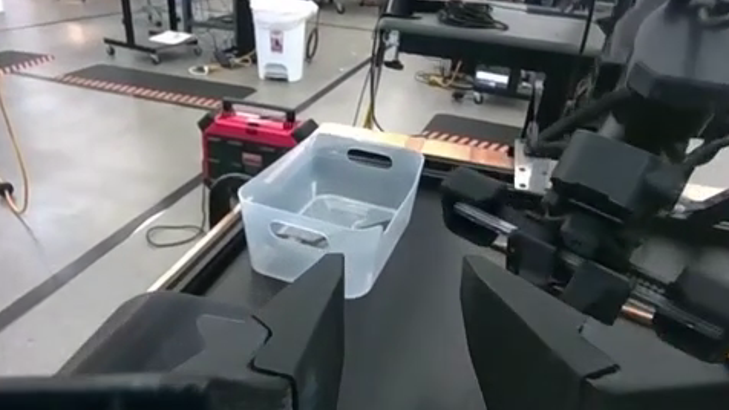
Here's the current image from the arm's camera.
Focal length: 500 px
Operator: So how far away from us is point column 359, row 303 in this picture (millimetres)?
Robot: 455 mm.
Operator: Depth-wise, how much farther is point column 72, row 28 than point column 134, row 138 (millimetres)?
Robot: 1923 mm.
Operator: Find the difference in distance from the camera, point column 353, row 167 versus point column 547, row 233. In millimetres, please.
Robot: 300 mm.
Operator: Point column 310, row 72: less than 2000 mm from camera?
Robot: Nope.
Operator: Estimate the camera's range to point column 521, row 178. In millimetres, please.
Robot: 671 mm.
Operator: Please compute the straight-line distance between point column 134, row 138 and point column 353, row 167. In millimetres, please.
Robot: 2490 mm.
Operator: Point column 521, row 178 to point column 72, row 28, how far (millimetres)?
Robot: 5256 mm.
